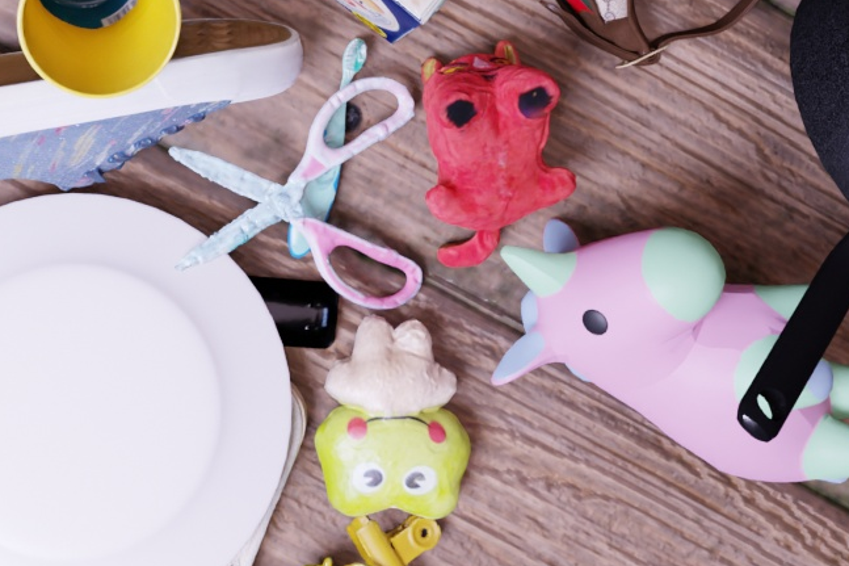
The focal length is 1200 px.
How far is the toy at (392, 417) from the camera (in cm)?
70.3
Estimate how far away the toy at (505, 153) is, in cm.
70.1
